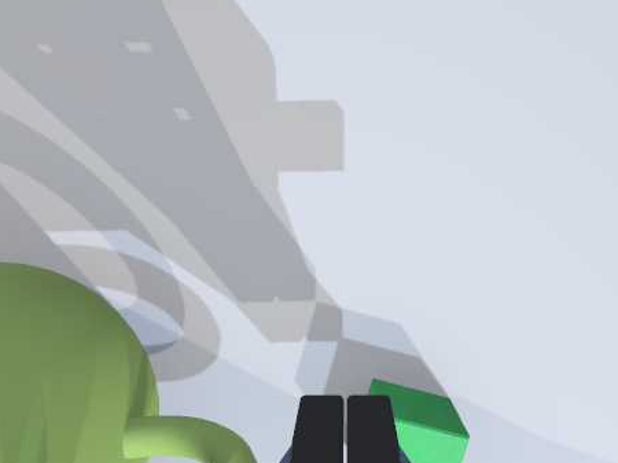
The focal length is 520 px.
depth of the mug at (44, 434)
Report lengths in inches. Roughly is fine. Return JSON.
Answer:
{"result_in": 4}
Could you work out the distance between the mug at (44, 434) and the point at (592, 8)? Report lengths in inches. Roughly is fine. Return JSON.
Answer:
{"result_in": 7}
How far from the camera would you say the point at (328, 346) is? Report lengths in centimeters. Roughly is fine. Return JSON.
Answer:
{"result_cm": 15}
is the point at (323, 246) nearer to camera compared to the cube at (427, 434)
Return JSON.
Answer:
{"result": false}
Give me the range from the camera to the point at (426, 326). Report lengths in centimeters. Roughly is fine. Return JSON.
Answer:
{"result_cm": 15}
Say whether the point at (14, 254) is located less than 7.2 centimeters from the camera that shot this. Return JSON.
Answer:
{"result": false}
